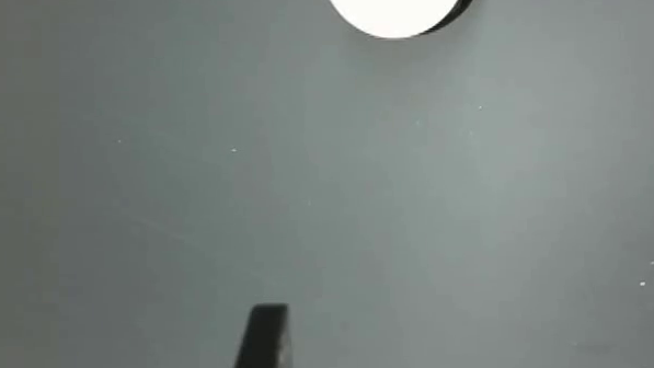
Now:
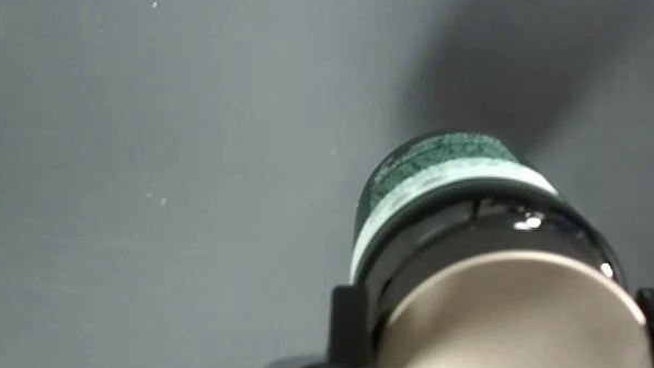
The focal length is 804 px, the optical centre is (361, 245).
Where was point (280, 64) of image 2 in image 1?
[332, 354]
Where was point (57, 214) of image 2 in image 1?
out of view
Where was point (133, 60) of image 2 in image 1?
out of view
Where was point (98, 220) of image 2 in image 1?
out of view
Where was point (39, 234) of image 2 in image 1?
out of view
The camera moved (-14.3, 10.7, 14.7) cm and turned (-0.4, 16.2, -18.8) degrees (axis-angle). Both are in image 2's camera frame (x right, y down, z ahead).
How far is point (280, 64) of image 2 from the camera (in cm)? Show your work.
Same point in image 1: (332, 354)
Lens distortion: small
Without the rotation = (332, 354) rotated by (0.4, -16.2, 18.8) degrees = (64, 300)
Shift in y = 300 - 64 = 236 px
Pixels from centre = 300 - 245 = 55 px
Depth = (focal length * move down - pixels from centre * move ahead) / shift = (804 * 10.7 - 55 * 14.7) / 236 = (8602.8 - 808.5) / 236 = 7794.3 / 236 = 33.0 cm
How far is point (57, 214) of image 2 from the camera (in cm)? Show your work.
Same point in image 1: out of view, so can't triangulate
Estimated depth ~ 36.0 cm
